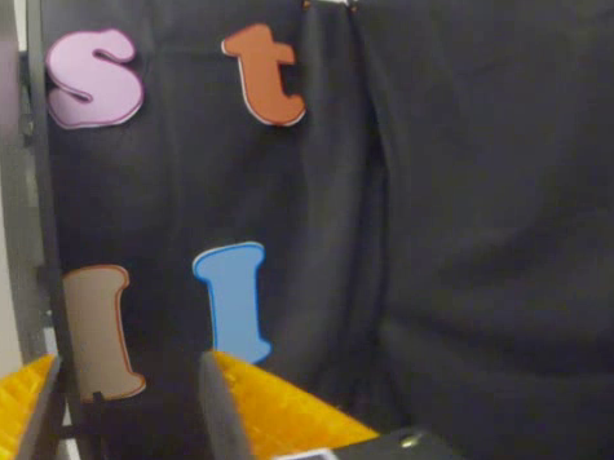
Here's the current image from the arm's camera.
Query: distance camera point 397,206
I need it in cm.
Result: 88.5
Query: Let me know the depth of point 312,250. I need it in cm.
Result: 80.7
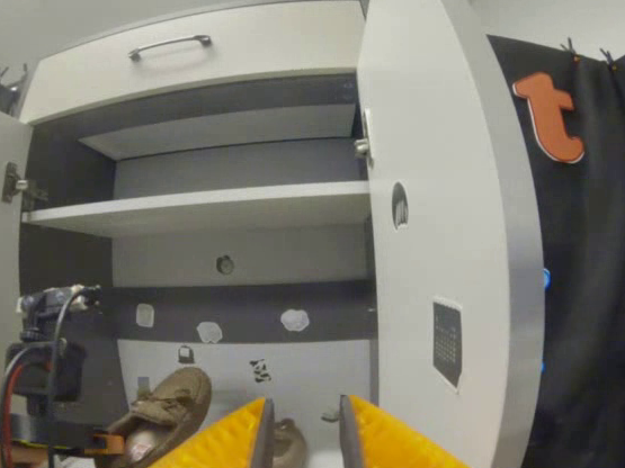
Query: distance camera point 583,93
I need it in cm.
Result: 64.2
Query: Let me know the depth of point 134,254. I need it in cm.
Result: 65.8
